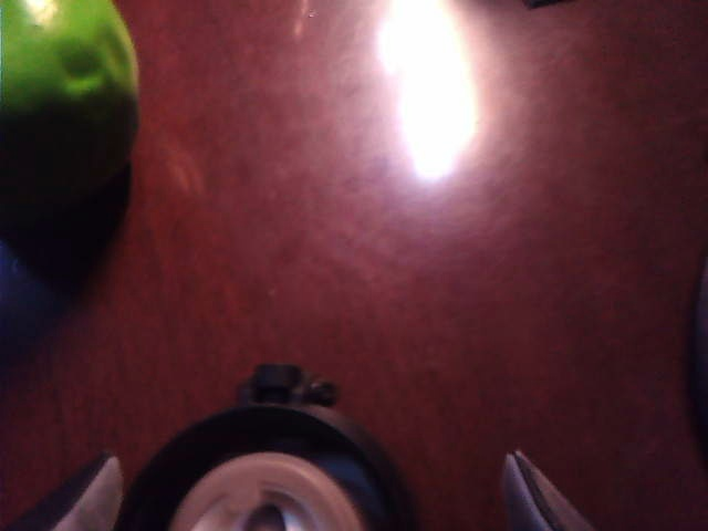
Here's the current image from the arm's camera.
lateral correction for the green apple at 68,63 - Left.
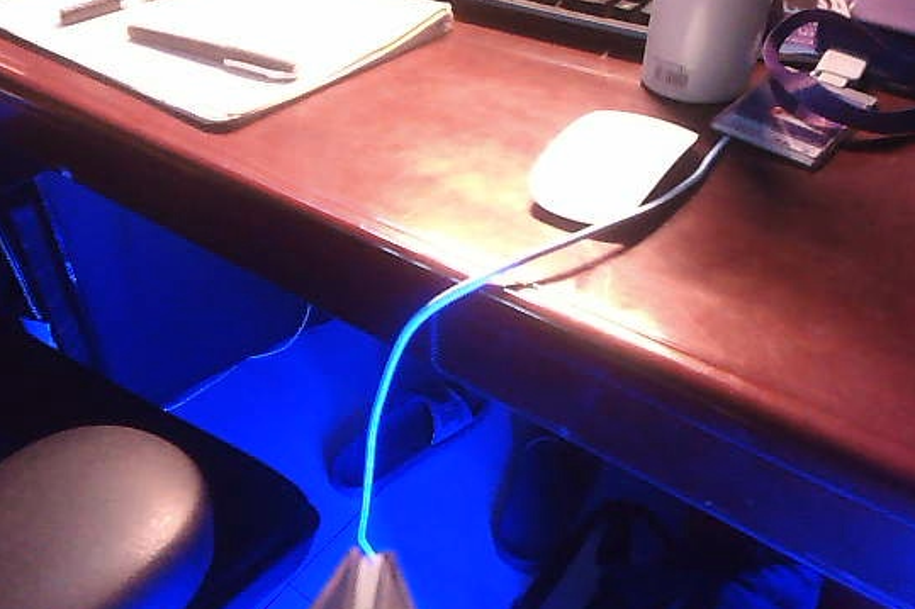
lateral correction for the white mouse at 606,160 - Right.
